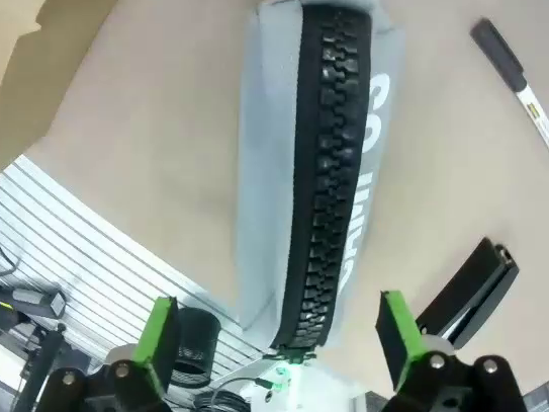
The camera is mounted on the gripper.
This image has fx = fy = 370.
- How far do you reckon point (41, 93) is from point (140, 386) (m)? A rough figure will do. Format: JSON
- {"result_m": 0.17}
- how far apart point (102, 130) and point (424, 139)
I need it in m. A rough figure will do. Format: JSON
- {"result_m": 0.21}
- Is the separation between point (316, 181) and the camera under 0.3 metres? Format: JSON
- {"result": true}
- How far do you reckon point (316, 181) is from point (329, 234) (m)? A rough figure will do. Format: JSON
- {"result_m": 0.03}
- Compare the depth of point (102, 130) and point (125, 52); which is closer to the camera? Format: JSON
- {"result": "point (125, 52)"}
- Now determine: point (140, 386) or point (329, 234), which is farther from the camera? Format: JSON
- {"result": "point (329, 234)"}
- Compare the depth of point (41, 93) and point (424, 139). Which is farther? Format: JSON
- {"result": "point (424, 139)"}
